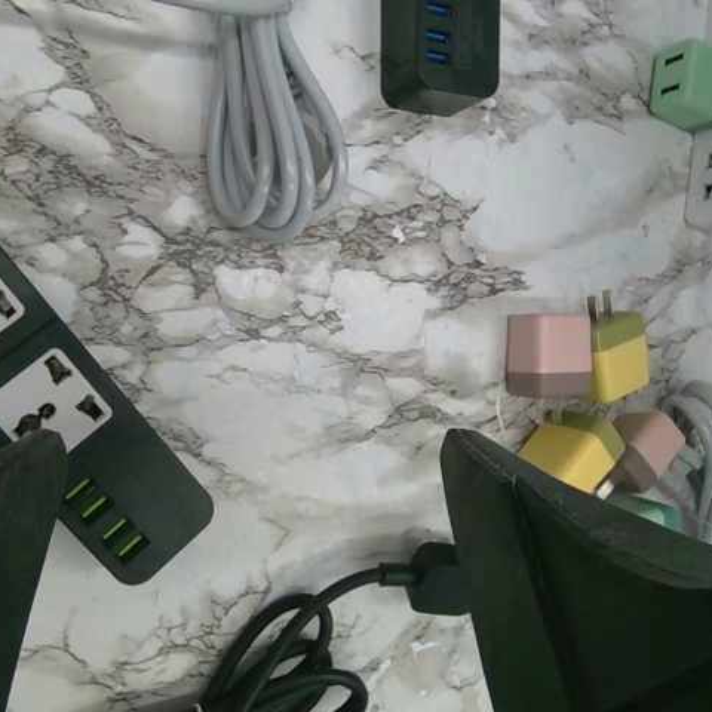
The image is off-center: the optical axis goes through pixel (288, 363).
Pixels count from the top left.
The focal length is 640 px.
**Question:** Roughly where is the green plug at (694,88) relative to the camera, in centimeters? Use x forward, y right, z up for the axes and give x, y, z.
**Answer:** (37.8, 24.2, 16.4)

